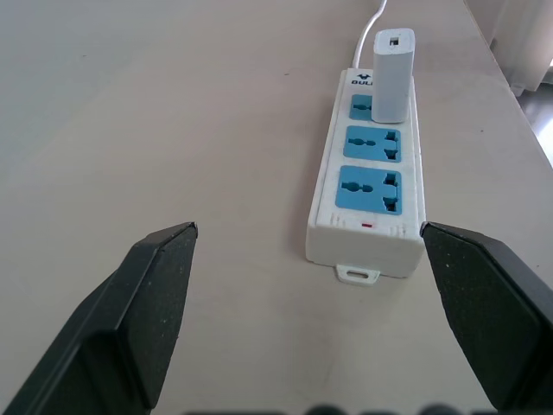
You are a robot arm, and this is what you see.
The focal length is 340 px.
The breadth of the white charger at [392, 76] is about 0.021 m.
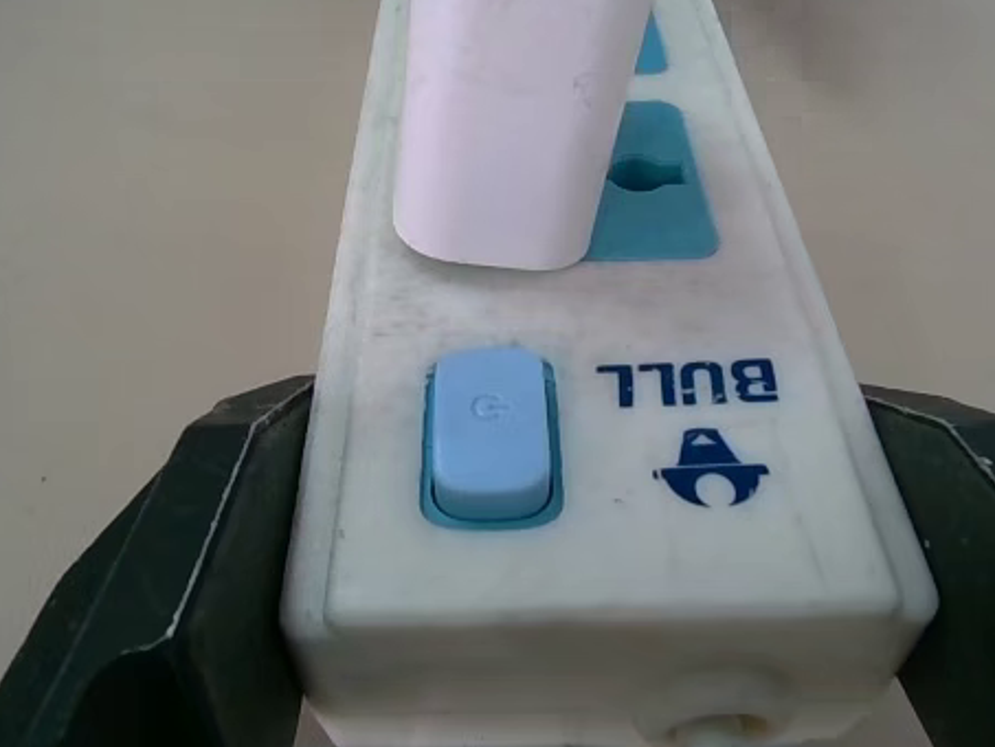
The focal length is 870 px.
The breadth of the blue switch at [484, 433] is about 0.012 m.
